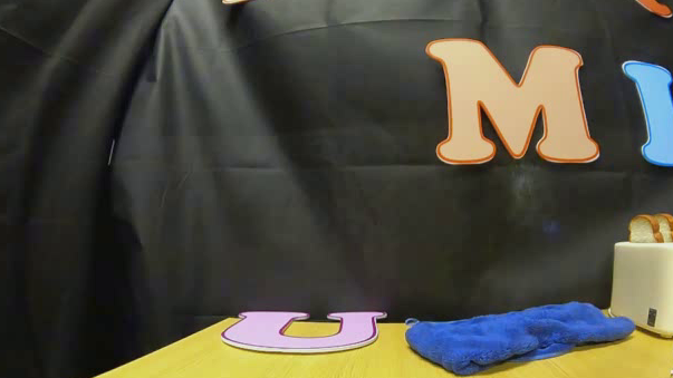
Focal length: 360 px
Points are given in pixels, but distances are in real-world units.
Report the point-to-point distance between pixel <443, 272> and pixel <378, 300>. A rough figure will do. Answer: about 6 inches
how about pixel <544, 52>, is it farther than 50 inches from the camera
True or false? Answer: false
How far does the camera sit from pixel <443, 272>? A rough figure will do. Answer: about 28 inches
